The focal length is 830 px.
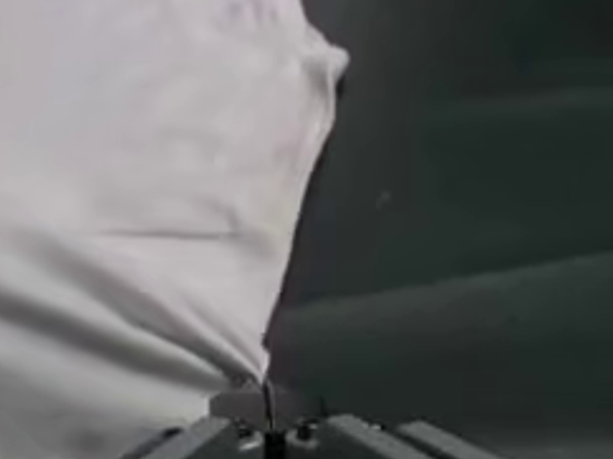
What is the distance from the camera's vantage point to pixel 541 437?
288 mm

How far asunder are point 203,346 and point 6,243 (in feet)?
0.293

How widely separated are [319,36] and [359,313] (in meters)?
0.194

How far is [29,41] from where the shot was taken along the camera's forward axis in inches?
16.83

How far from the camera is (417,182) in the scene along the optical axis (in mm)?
380

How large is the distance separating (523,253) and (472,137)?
0.078 m

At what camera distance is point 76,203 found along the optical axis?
0.339 meters

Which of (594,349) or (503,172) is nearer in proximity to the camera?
(594,349)

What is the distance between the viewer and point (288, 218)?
1.145 feet

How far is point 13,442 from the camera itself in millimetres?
273

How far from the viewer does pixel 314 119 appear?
1.307ft

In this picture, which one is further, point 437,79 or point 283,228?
point 437,79

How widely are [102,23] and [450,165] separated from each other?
203 millimetres

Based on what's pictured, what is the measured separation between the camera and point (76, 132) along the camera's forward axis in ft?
1.234

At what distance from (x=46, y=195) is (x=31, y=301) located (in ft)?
0.215

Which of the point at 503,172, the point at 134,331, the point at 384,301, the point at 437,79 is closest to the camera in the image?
the point at 134,331

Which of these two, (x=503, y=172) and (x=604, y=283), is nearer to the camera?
(x=604, y=283)

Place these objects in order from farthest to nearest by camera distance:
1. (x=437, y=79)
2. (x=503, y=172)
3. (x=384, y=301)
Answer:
1. (x=437, y=79)
2. (x=503, y=172)
3. (x=384, y=301)

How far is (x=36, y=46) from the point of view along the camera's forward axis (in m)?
0.424

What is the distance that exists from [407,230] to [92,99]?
16.4 centimetres

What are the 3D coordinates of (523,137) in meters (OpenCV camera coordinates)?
(0.103, -0.045, 0.412)

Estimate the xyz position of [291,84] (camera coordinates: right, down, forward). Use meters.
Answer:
(-0.008, -0.072, 0.415)

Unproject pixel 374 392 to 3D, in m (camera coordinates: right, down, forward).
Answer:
(0.023, 0.056, 0.294)
